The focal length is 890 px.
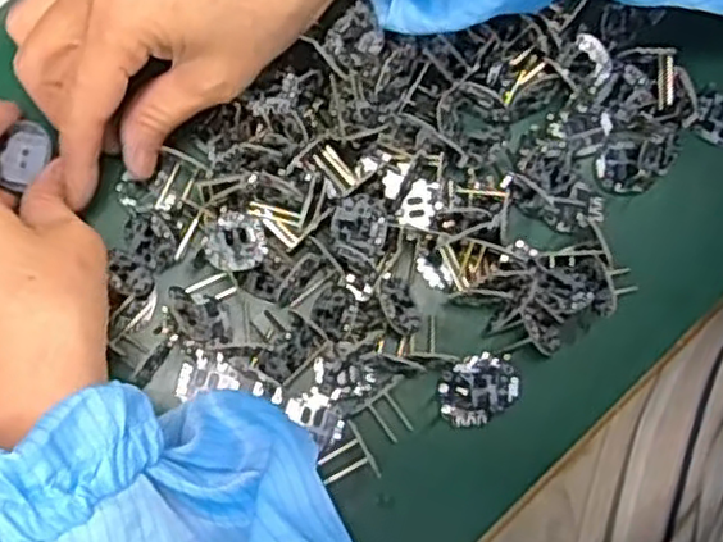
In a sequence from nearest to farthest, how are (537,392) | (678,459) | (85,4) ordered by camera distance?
(85,4), (537,392), (678,459)

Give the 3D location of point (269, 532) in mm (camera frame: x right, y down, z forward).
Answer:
(-29, 83, 278)

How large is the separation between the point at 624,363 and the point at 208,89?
196 millimetres

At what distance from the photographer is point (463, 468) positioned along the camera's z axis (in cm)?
35.4

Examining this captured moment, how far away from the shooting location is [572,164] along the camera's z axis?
1.222 ft

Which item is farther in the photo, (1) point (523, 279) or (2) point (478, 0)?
(1) point (523, 279)

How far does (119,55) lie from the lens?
29.7 centimetres

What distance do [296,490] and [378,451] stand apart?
60 mm

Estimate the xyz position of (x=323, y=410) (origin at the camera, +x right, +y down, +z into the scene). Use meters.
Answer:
(-0.015, 0.054, 0.346)

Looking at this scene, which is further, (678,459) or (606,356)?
(678,459)

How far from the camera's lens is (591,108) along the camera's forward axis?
38.3 centimetres

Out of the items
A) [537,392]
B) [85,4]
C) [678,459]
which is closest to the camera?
[85,4]

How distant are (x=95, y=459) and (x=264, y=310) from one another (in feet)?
0.36

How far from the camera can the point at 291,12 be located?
1.010 feet

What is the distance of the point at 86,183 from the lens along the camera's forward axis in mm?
329

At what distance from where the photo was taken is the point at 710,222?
1.257 ft

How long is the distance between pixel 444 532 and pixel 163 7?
22.1 centimetres

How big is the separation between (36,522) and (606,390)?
0.734 feet

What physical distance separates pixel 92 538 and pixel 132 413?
4.1cm

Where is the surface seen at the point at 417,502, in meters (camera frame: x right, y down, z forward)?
(0.021, 0.090, 0.348)

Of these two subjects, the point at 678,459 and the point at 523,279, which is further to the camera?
the point at 678,459

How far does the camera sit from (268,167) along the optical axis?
1.159 ft

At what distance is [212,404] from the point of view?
336 millimetres
